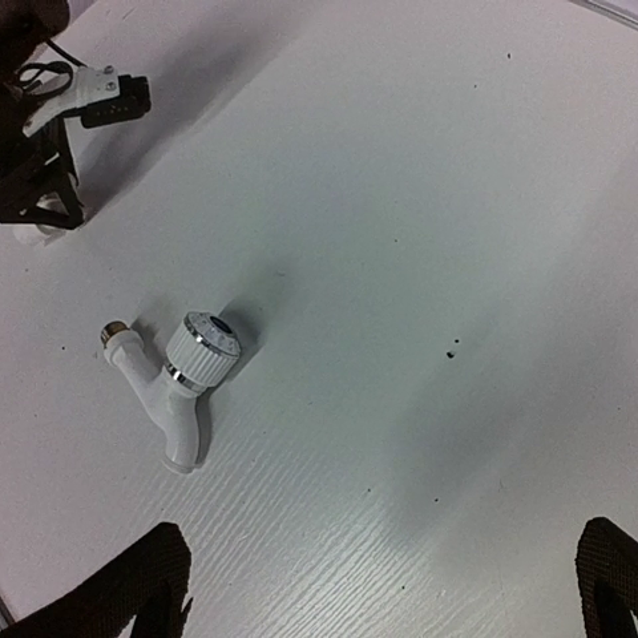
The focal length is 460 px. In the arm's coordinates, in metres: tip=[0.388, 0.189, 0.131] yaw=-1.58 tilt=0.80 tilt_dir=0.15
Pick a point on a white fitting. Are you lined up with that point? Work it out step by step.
White fitting: pixel (168, 391)
Spot straight below the gripper: (431, 504)
Error right in the image: about -0.144 m
Error up in the image: about 0.058 m
Image right, in the arm's axes = (cos(yaw), sin(yaw)) = (cos(-1.58), sin(-1.58)) = (-0.009, -1.000)
Image up, in the arm's axes = (-sin(yaw), cos(yaw)) = (1.000, -0.009)
Move = error right * image right + error up * image up = -0.144 * (-0.009, -1.000) + 0.058 * (1.000, -0.009) = (0.059, 0.143) m
Goal = tip + move = (0.388, 0.189) + (0.059, 0.143) = (0.447, 0.332) m
Distance to move = sqrt(0.059^2 + 0.143^2) = 0.155 m
Lined up (within 0.02 m)? 0.155 >= 0.02, so no
